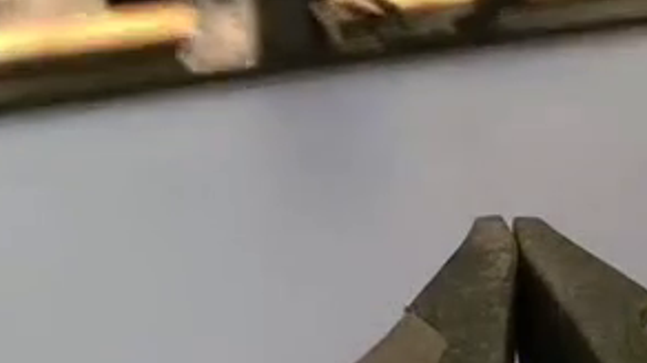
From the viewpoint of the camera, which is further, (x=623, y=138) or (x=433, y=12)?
(x=433, y=12)

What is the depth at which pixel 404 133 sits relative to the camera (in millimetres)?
485

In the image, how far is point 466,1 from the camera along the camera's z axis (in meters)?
0.581

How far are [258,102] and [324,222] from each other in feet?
0.515

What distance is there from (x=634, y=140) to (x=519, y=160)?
0.078 meters

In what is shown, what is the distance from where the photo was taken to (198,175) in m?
0.481

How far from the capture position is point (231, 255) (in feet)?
1.353

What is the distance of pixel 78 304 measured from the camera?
1.317 ft

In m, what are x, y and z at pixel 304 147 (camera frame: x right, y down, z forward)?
(-0.011, -0.023, 0.490)

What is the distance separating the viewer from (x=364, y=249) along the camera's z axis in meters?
0.399

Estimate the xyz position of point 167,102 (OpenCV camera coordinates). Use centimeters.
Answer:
(-11.5, -6.0, 56.6)

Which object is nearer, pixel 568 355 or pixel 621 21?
pixel 568 355

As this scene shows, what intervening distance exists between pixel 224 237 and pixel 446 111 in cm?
17.9

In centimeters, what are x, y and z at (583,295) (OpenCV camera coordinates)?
(2.9, 1.3, 7.6)

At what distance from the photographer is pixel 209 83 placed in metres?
0.580

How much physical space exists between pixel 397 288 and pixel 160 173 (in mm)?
196

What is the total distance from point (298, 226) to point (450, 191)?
9.2cm

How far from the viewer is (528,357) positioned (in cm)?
9.0

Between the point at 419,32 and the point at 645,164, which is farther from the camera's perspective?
the point at 419,32

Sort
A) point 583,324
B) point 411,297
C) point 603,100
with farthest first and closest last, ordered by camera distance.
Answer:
point 603,100
point 411,297
point 583,324

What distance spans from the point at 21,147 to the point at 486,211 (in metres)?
0.334

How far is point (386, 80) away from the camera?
21.63 inches

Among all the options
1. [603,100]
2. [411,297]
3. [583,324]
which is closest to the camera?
[583,324]
